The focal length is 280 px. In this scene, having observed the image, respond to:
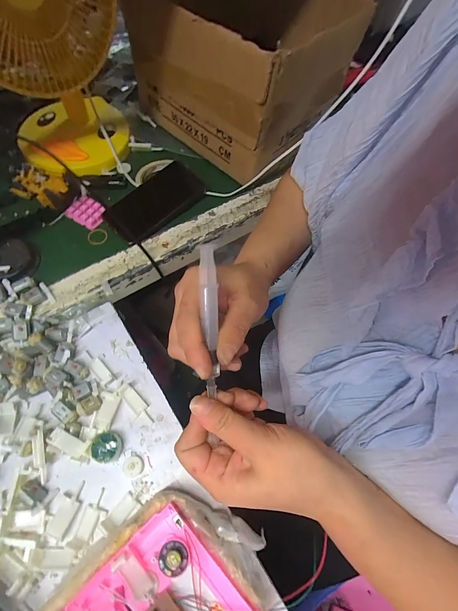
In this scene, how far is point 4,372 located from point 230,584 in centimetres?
33.6

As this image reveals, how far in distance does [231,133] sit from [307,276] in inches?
12.34

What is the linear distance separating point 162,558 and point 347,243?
0.330 meters

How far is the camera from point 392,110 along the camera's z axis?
0.204 metres

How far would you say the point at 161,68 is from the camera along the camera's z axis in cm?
47.9

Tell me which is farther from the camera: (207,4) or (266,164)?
(207,4)

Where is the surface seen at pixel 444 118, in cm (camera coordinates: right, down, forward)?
(12.3, -10.6, 18.3)

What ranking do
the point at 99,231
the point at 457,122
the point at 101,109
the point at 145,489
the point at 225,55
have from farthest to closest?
the point at 101,109
the point at 99,231
the point at 225,55
the point at 145,489
the point at 457,122

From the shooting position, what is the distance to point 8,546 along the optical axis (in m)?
0.245

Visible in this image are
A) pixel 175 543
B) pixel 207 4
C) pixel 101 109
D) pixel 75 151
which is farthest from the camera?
pixel 207 4

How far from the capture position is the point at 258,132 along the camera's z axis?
1.431 feet

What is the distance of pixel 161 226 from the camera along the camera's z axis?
18.27 inches

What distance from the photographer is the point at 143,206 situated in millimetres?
513

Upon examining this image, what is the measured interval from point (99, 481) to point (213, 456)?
195mm

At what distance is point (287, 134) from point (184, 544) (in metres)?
0.590

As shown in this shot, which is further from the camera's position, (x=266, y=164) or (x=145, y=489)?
(x=266, y=164)

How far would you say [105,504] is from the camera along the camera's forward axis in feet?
0.915

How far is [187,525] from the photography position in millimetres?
249

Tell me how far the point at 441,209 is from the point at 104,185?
0.495 m

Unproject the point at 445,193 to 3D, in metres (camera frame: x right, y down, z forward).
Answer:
(0.116, -0.058, 0.166)

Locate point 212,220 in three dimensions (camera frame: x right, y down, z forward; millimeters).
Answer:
(-29, -132, 468)

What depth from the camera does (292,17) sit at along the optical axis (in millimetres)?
776

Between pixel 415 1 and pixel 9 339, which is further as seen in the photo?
pixel 415 1
